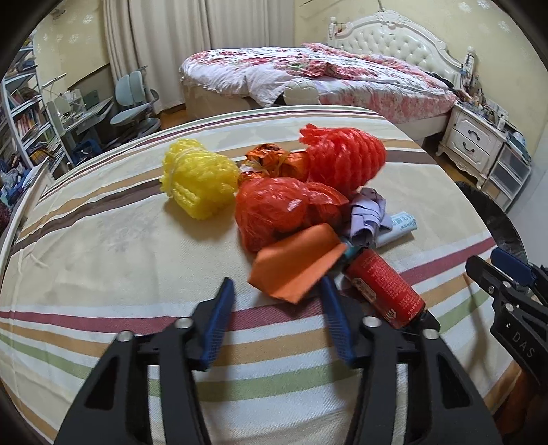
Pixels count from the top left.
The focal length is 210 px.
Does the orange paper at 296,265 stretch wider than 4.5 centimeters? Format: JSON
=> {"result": false}
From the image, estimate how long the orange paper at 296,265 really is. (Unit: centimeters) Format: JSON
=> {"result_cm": 5.3}
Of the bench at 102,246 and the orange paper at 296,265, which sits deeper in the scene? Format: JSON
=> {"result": "bench"}
